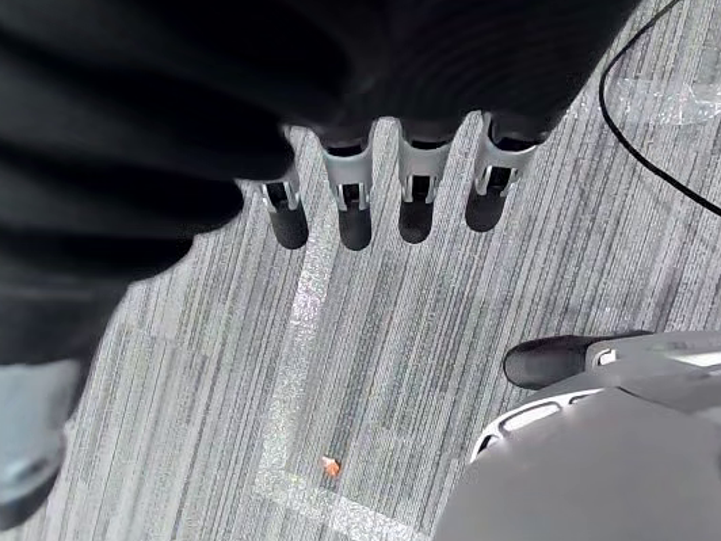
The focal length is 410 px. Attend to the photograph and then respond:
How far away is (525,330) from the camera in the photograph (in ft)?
1.806

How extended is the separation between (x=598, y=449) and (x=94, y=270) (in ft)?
0.320

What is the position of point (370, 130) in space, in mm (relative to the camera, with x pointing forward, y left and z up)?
(130, -3, 43)

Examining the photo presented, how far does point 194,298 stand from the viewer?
742 mm

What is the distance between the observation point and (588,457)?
0.079m

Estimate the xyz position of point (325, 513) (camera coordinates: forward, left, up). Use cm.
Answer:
(60.3, 5.3, -37.6)

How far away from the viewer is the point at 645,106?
55.0 cm

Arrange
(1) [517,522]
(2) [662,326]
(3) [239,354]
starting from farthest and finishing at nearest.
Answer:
(3) [239,354]
(2) [662,326]
(1) [517,522]

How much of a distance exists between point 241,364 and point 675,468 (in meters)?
0.684

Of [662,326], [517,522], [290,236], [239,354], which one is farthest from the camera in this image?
[239,354]

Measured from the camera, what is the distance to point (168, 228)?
66mm

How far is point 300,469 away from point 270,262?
0.345 meters

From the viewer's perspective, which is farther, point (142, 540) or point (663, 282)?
point (142, 540)

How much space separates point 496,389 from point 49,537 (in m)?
0.967

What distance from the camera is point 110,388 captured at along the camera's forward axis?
30.93 inches

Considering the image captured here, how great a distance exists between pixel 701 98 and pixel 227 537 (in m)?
0.931

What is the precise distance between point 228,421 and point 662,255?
2.224 feet

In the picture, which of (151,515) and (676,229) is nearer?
(676,229)

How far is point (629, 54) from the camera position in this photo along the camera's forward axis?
0.564 meters

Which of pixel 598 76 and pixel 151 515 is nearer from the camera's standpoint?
pixel 598 76

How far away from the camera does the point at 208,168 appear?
0.064 m

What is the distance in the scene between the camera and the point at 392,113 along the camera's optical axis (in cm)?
7.8

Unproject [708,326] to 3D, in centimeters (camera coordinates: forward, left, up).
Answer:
(49.5, -40.7, -6.6)
